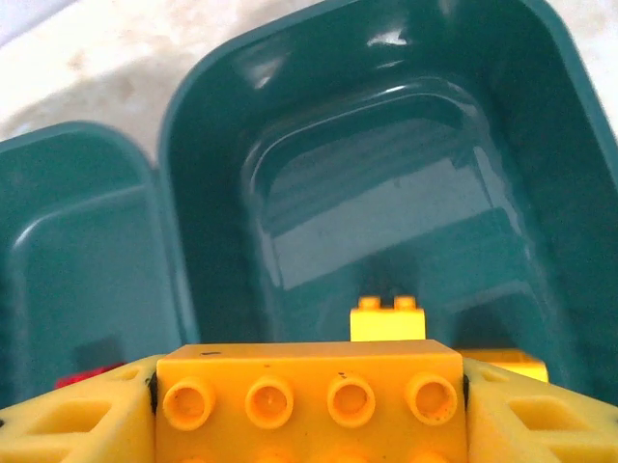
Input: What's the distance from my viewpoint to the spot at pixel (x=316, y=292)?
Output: 8.1 inches.
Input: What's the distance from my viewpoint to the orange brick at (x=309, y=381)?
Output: 3.0 inches.
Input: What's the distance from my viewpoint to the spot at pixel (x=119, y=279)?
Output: 9.1 inches.
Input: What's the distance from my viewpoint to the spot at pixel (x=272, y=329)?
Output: 8.1 inches.
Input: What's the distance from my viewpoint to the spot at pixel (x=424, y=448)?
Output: 3.0 inches.
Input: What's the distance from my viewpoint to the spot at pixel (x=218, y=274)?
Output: 7.1 inches.
